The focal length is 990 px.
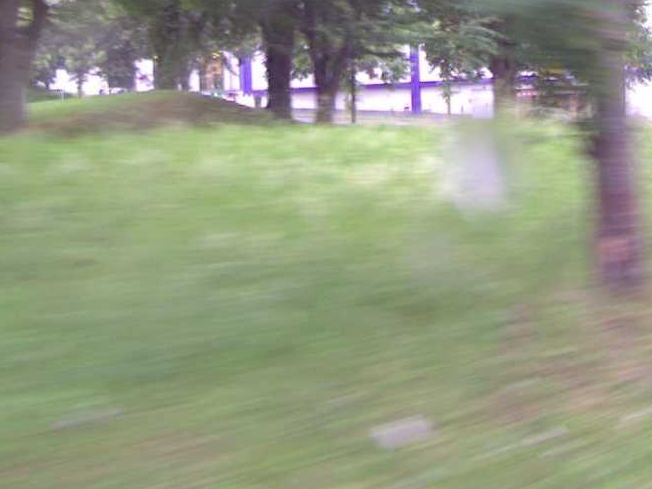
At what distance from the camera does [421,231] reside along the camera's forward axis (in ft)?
25.2

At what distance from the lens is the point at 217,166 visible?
10368 mm

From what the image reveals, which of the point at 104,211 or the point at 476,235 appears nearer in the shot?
the point at 476,235

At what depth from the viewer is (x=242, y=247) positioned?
269 inches

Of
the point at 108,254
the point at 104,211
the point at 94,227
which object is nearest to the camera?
the point at 108,254

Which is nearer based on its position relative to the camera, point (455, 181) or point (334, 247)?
point (334, 247)

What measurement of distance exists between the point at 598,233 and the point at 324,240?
1.95 meters

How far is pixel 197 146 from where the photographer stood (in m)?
12.1

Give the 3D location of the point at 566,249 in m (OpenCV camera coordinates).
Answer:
(1.68, 0.03, 6.93)

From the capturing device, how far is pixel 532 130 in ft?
20.8

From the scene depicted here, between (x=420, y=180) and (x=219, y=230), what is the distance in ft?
13.2

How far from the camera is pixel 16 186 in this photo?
972 centimetres

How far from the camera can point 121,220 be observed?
872 cm

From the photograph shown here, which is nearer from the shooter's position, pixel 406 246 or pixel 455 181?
pixel 406 246

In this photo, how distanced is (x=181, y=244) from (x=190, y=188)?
7.42ft

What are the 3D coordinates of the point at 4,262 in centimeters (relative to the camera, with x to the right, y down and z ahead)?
(-226, 11, 709)

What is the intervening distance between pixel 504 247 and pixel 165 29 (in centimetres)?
3027

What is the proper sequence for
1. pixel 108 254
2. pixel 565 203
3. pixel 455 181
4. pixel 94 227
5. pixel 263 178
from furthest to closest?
pixel 263 178 > pixel 455 181 > pixel 94 227 > pixel 108 254 > pixel 565 203

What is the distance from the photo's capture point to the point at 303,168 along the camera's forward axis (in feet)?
37.1

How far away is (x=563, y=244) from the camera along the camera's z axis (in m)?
7.05

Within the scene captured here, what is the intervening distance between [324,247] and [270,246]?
78cm

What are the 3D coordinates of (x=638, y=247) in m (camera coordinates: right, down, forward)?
(2.10, 0.01, 6.64)

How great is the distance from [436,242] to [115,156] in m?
5.26
